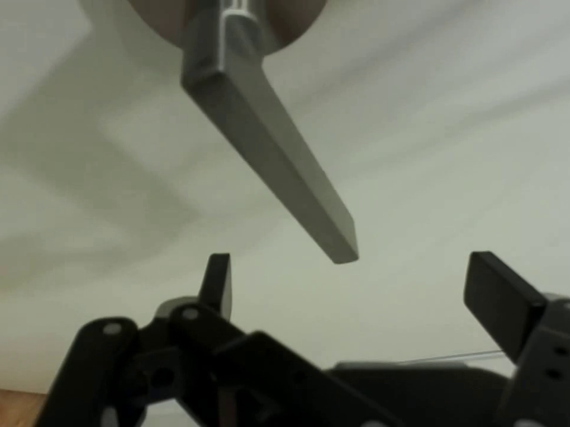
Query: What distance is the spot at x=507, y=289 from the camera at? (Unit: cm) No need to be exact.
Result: 13
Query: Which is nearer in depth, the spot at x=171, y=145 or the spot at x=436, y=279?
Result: spot at x=171, y=145
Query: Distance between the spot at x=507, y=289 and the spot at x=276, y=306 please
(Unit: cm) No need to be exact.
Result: 53
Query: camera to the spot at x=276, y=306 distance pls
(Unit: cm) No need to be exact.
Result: 65
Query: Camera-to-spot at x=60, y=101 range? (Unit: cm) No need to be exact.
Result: 39
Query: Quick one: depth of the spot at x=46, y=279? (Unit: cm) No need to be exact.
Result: 63
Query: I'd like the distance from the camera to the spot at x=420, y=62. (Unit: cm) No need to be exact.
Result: 34
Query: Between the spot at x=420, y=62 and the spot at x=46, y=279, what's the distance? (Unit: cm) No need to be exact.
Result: 58
